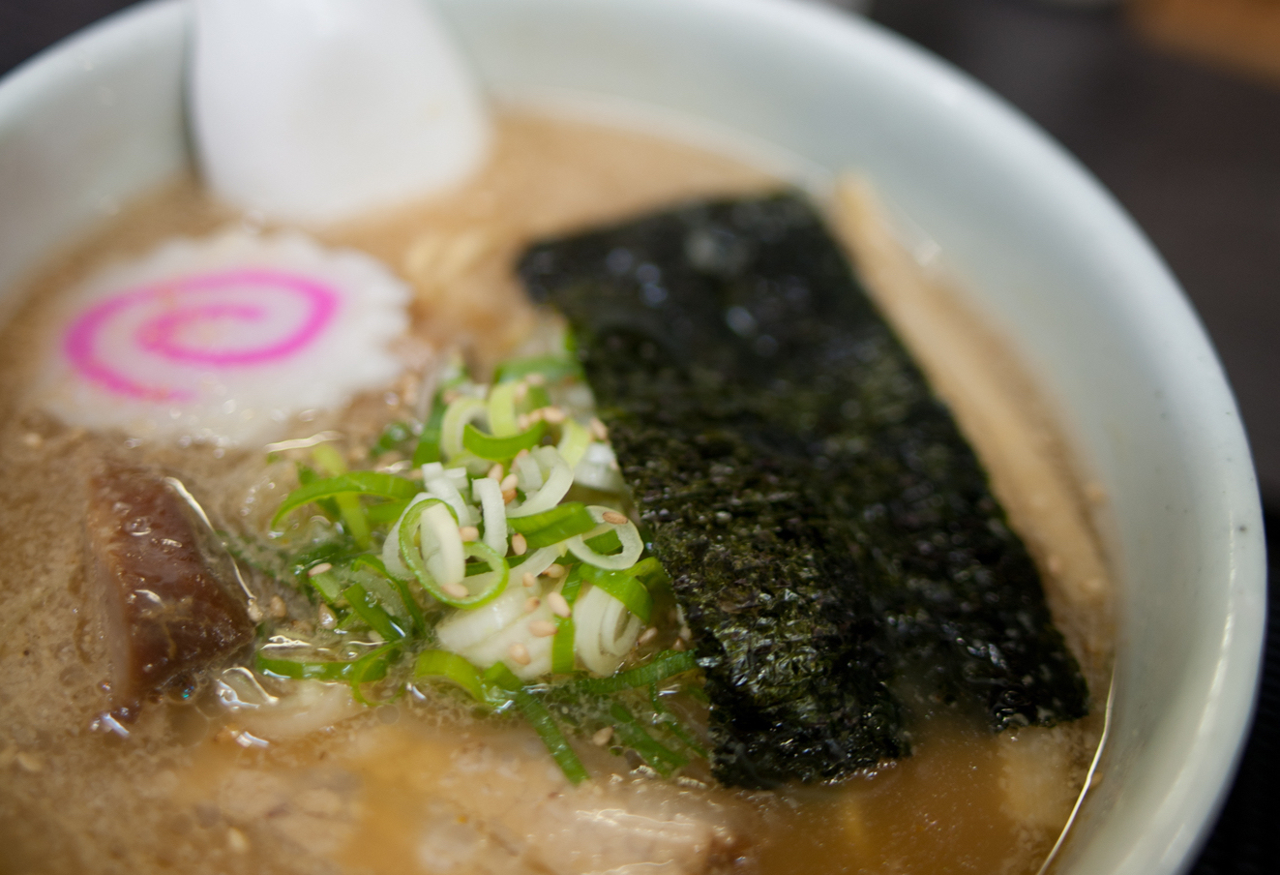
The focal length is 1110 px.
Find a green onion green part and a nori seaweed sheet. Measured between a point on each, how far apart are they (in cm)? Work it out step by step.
Green onion green part: pixel (348, 488), depth ≈ 12.9 cm
Nori seaweed sheet: pixel (801, 491), depth ≈ 13.6 cm
Gap across the image ≈ 5.3 cm
Depth gap = 13.6 - 12.9 = 0.7 cm
Distance = √(gap across the image² + depth gap²) = √(5.3² + 0.7²) = 5.3 cm
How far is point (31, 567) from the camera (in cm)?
13.0
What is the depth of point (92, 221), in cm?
16.7
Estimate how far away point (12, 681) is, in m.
0.120
